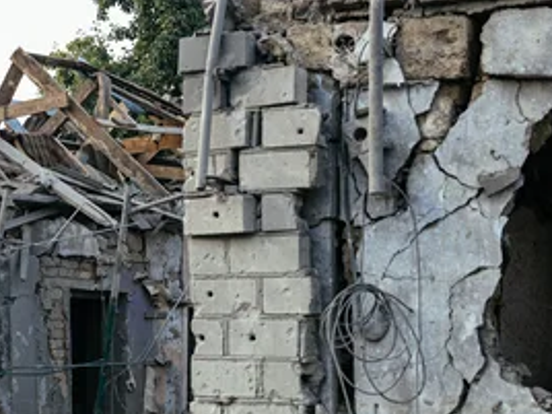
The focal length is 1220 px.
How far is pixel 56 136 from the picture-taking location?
13600mm

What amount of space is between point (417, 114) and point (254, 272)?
96 centimetres

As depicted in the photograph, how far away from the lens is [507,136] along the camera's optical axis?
5.14m

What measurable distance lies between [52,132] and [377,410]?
8752 millimetres

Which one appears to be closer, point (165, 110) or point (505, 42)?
point (505, 42)

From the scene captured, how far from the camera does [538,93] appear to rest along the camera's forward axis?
5.12 m

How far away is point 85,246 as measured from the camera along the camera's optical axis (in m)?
12.4

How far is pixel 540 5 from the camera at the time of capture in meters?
5.10

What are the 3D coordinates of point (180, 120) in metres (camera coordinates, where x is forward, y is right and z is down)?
(14.94, -1.17, -1.05)

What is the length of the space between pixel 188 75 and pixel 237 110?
12.7 inches

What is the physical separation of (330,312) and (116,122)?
8.94 m

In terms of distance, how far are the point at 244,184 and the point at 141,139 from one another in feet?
28.7

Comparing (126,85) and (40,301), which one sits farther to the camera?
(126,85)

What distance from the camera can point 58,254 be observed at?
1199 centimetres

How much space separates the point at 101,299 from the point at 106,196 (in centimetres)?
122

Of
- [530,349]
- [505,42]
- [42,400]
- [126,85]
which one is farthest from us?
[126,85]

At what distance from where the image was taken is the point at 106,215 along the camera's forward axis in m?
11.8

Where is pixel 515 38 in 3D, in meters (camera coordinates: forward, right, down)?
(5.11, 0.95, -0.67)

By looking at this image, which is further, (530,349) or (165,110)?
(165,110)

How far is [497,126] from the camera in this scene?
516 cm

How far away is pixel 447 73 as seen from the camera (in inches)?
204

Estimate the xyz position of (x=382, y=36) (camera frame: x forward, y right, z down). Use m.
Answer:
(5.15, 0.42, -0.70)

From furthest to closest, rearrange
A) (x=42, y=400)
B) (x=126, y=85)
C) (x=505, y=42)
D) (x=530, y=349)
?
(x=126, y=85) > (x=42, y=400) > (x=530, y=349) > (x=505, y=42)
